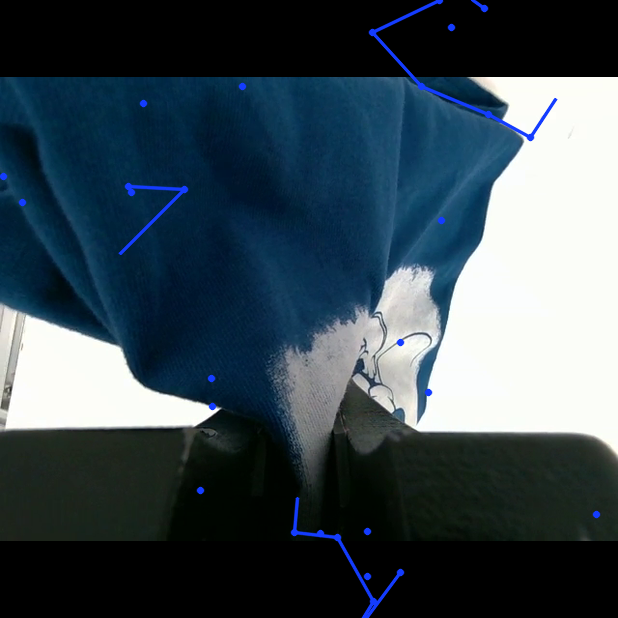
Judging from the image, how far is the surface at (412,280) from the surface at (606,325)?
~16.2 cm
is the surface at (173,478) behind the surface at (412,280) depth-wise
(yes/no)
No
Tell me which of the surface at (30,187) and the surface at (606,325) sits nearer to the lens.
The surface at (30,187)
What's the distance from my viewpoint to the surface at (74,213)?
~9.4 cm
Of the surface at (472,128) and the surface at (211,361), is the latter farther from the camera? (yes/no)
No
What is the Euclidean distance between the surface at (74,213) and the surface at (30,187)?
~1.2 cm
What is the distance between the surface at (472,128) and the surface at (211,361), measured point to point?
~17.0 cm
